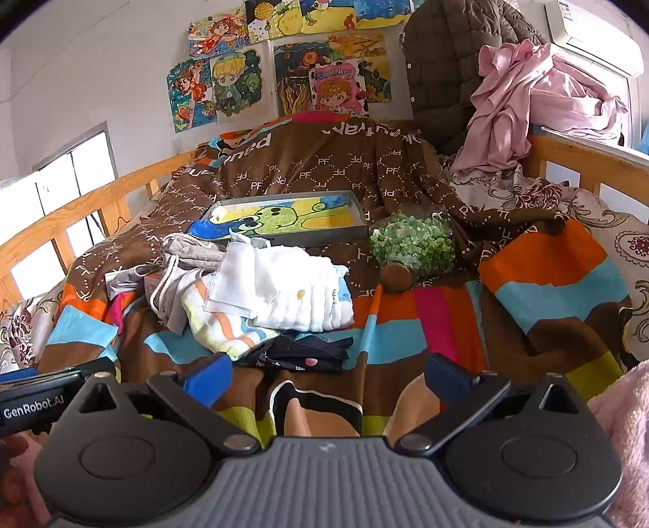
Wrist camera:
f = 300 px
How far would I have to move to get from the spot at (x=322, y=30) to the striped quilt seen at (x=548, y=284) in a straight line?
1.377 m
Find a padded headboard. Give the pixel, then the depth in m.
not in frame
